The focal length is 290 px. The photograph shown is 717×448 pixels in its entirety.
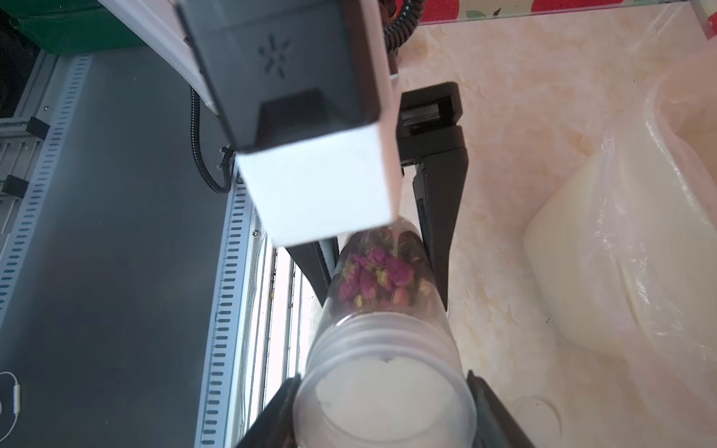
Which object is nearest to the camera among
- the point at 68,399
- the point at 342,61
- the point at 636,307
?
the point at 342,61

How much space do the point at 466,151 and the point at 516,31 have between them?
0.558 meters

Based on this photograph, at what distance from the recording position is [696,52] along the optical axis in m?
0.175

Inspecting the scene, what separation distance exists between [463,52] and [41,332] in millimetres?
815

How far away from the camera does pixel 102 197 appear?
550 mm

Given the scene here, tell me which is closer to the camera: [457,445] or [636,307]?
[457,445]

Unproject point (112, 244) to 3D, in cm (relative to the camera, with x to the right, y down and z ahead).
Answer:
(-40.2, 3.2, 51.8)

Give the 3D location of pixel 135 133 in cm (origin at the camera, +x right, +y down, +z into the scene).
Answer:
(-41.2, -15.7, 58.4)

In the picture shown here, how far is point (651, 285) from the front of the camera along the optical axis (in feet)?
0.579

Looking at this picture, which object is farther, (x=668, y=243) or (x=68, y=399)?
(x=68, y=399)

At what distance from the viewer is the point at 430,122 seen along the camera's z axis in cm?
13.4

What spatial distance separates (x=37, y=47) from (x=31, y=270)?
0.478 meters

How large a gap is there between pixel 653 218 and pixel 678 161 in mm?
33

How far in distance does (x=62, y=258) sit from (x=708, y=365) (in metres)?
0.786

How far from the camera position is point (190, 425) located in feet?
1.347

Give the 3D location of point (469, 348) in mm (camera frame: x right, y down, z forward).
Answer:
(152, 157, 384)

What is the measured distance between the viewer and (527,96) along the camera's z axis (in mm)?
486

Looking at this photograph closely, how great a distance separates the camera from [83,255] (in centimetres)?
51.9

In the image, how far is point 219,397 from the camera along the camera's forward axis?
415 mm

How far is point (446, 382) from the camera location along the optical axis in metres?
0.089

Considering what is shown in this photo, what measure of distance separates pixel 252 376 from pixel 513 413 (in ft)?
1.144

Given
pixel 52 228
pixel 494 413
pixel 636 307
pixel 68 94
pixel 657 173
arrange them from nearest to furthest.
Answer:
pixel 494 413 < pixel 657 173 < pixel 636 307 < pixel 52 228 < pixel 68 94

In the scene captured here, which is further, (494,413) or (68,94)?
(68,94)
